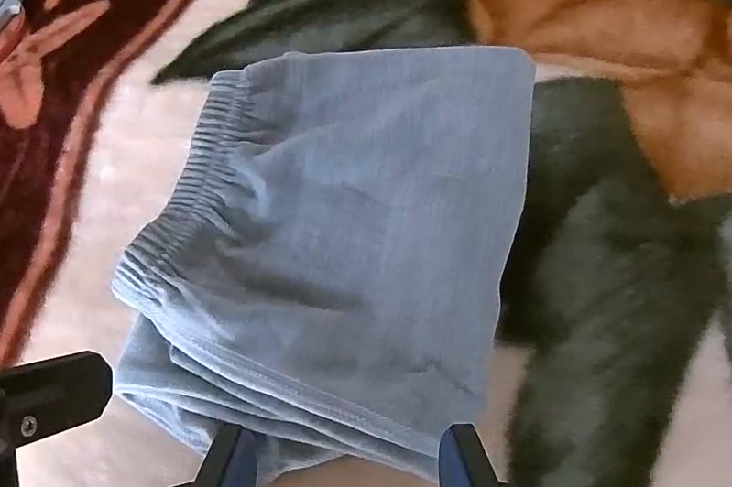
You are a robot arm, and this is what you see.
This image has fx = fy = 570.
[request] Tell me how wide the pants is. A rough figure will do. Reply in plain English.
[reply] 154mm
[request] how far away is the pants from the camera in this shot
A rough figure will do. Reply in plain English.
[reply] Estimated at 241mm.
